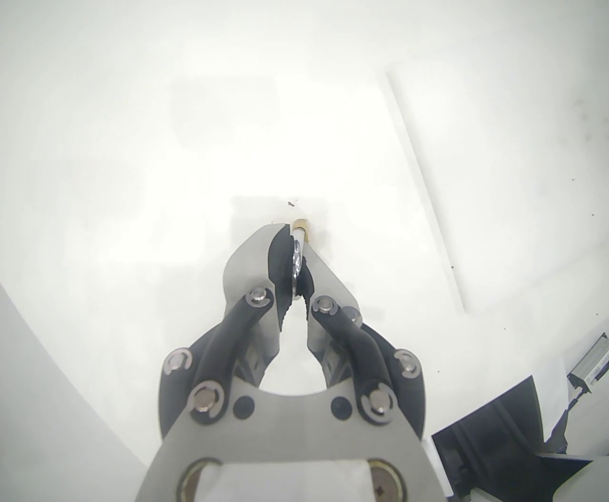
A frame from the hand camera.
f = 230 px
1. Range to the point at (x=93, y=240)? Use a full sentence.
From the viewpoint of this photo, the point at (x=93, y=240) is 15.0 centimeters away.
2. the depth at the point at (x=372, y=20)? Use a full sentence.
Along the camera's viewing axis, the point at (x=372, y=20) is 14.2 centimeters out.
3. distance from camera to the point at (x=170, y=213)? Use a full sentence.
The point at (x=170, y=213) is at a depth of 15.2 centimeters.
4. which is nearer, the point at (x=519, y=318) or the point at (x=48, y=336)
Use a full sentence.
In this photo, of the point at (x=519, y=318) and the point at (x=48, y=336), the one closer to the camera is the point at (x=48, y=336).
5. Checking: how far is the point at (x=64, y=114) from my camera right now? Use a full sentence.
In this image, the depth of the point at (x=64, y=114) is roughly 13.7 centimeters.
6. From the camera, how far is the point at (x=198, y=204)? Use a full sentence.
The range from the camera to the point at (x=198, y=204) is 15.2 centimeters.
